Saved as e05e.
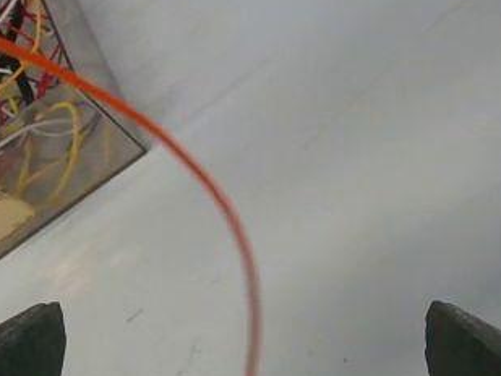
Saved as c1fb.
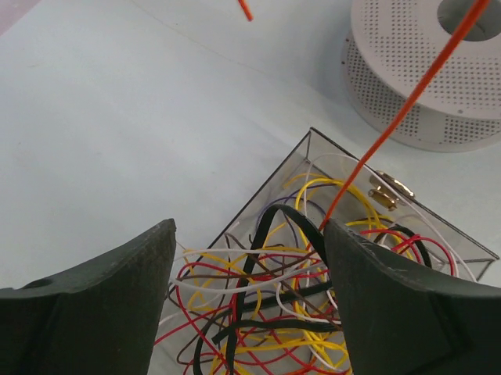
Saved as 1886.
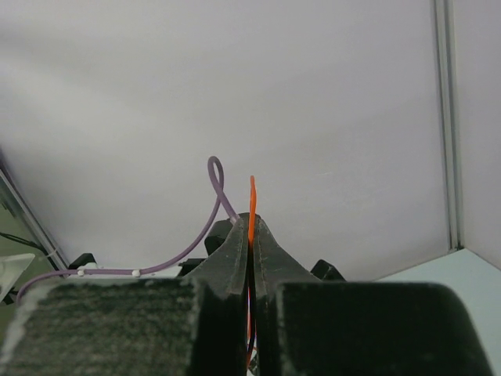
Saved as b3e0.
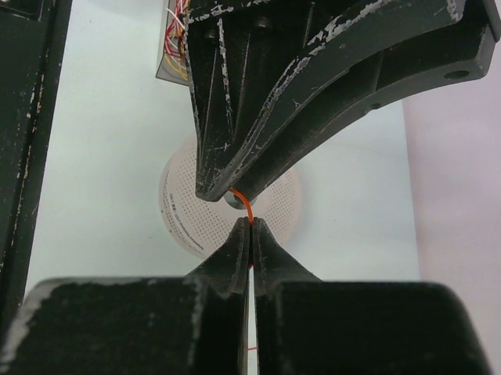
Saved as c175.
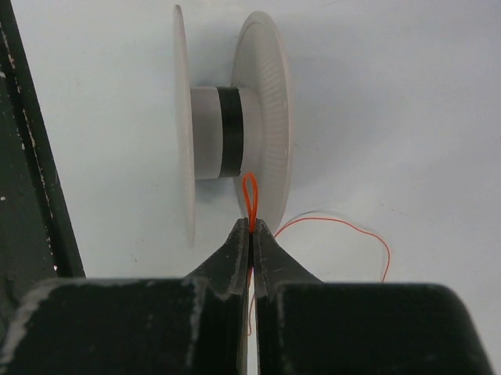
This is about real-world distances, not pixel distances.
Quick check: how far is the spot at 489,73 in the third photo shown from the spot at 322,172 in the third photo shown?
39.3 centimeters.
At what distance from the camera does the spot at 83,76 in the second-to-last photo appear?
41.6 centimeters.
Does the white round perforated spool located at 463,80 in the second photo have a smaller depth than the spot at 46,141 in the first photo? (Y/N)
Y.
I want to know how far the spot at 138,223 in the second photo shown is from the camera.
30.7 centimeters.
